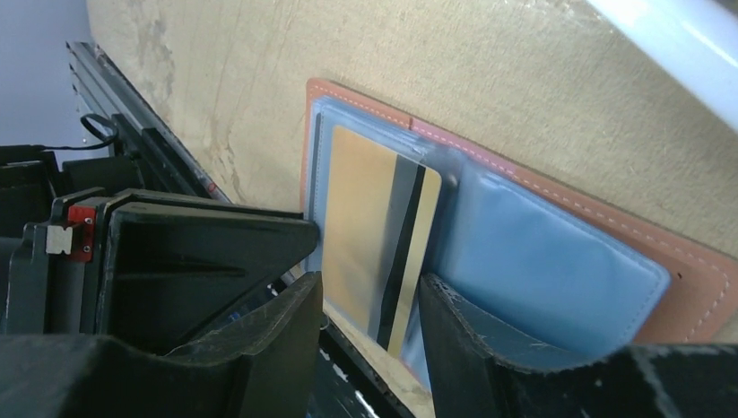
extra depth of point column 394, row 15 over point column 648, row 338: 0.04 metres
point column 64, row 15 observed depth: 0.49 metres
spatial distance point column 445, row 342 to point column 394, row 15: 0.11 metres
